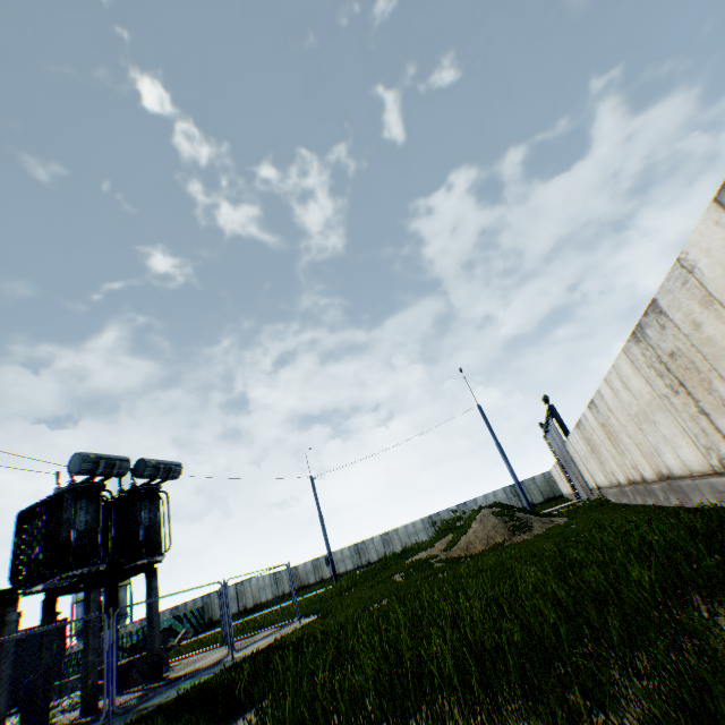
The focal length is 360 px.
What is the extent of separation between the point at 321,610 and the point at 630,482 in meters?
13.3

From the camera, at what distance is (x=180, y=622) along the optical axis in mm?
38406

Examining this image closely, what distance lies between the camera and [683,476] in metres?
8.48

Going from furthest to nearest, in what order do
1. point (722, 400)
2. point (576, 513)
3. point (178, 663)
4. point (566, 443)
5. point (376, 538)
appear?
point (376, 538) → point (566, 443) → point (576, 513) → point (178, 663) → point (722, 400)

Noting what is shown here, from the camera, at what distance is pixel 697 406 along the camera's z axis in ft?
21.4

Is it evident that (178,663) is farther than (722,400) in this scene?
Yes

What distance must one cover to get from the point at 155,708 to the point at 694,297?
501 inches

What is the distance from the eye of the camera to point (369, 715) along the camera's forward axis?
11.1 ft

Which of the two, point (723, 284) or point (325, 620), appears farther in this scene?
point (325, 620)

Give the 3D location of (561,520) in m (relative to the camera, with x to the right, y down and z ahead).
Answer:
(9.50, 7.55, 17.33)

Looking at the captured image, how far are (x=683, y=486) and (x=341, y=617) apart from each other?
9.54 meters

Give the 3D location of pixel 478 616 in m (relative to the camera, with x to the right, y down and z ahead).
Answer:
(1.47, 3.23, 4.60)

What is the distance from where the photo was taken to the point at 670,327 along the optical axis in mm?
6156

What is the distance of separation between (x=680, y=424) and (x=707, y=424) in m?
1.02

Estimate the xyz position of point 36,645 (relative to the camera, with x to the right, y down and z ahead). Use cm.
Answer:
(-2649, 2299, 2948)

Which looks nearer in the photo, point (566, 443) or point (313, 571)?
point (566, 443)

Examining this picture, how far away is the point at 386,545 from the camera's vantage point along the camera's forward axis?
47344 mm

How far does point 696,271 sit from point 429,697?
603 centimetres

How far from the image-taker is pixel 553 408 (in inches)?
939

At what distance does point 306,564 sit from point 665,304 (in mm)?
55133

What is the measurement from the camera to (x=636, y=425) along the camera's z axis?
977 centimetres

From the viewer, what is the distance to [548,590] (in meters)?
4.98

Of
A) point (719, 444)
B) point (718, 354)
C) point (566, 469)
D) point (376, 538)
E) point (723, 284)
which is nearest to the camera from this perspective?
point (723, 284)
